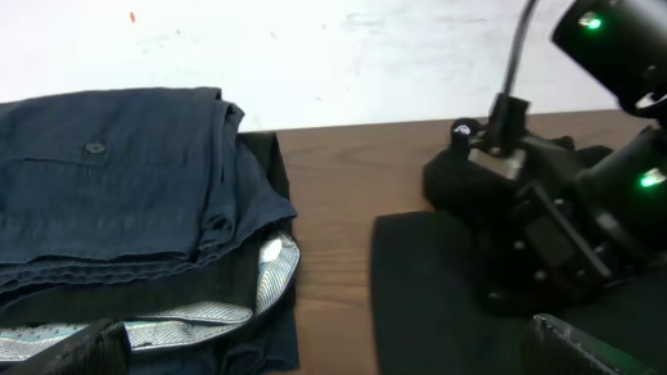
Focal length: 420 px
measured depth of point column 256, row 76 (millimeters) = 562
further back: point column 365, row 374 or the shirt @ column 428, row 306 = shirt @ column 428, row 306
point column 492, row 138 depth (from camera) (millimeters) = 274
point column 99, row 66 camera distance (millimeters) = 538
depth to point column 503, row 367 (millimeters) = 263
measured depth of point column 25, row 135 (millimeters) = 318
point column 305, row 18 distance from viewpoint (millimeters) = 529
